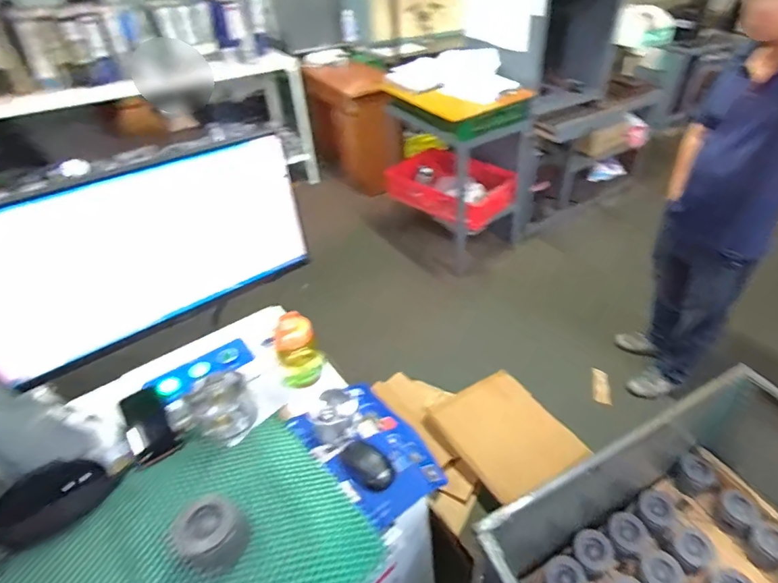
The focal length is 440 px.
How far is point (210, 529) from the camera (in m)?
0.65
